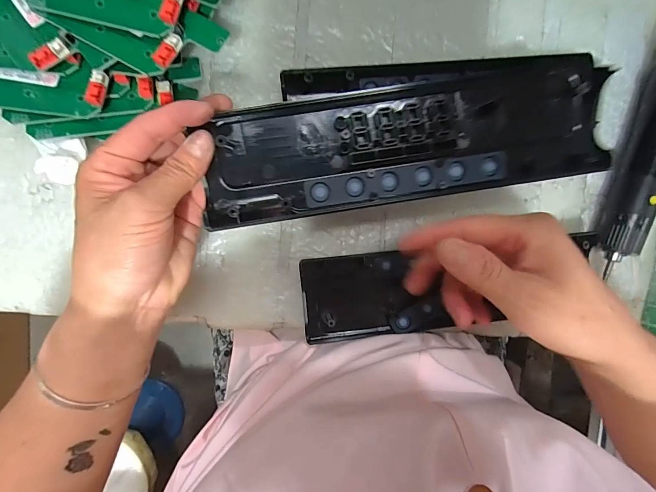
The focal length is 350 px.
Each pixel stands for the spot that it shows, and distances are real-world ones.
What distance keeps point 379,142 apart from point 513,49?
0.598 feet

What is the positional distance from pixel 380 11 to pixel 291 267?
8.51 inches

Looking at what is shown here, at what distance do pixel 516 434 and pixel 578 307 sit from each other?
2.82 inches

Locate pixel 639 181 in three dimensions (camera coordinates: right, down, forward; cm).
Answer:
(25.7, -5.3, 27.9)

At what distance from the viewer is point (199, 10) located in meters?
0.246

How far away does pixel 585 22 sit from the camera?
0.290m

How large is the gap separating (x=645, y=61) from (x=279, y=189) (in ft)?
1.114

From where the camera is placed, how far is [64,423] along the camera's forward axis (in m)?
0.208

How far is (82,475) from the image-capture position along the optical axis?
22.8 cm

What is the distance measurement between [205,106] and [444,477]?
20.8 cm

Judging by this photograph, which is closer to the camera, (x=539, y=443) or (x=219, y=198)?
(x=539, y=443)

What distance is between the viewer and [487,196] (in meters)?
0.295

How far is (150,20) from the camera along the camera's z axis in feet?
0.729

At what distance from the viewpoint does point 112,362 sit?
0.204m

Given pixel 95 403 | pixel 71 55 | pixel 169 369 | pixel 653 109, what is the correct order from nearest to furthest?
pixel 95 403 → pixel 71 55 → pixel 653 109 → pixel 169 369

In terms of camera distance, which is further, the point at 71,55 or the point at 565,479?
the point at 71,55

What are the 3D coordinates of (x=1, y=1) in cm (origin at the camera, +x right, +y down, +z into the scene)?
(-21.3, -16.1, 23.9)

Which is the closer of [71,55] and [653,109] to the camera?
[71,55]

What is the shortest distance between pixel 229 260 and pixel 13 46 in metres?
0.195

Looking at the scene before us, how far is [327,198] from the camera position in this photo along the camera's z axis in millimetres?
223

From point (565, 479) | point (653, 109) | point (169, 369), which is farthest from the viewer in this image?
point (169, 369)

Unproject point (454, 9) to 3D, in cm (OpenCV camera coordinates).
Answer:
(10.4, -19.5, 28.4)

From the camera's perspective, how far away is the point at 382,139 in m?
0.213
